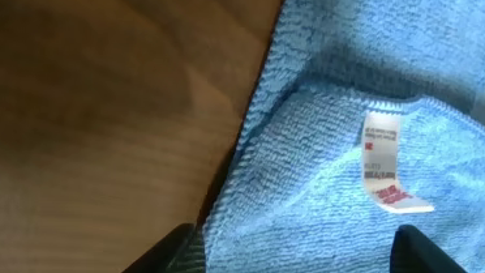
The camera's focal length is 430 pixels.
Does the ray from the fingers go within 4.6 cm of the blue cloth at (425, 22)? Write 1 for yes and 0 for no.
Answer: 0
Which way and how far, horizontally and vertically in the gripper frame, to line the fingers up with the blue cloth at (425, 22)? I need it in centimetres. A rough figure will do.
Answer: Right by 5 cm / up by 2 cm
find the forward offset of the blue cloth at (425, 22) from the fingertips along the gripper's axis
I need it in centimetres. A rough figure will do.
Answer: About 10 cm
